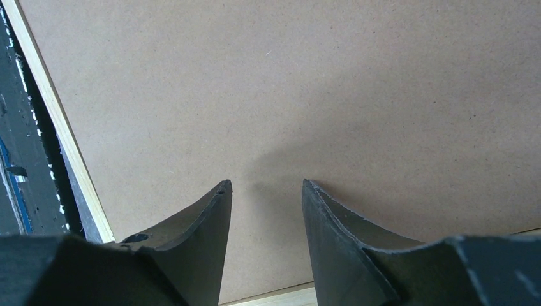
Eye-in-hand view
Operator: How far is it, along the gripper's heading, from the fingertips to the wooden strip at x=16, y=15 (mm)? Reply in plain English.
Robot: The wooden strip at x=16, y=15 is 149 millimeters ahead.
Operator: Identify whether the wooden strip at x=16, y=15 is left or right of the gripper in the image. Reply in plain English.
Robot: Left, as far as I can tell.
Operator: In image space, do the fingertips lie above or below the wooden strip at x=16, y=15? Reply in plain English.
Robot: The fingertips appear below the wooden strip at x=16, y=15 in the photo.
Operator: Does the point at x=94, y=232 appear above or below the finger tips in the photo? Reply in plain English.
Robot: In the photo, the point at x=94, y=232 is below the finger tips.
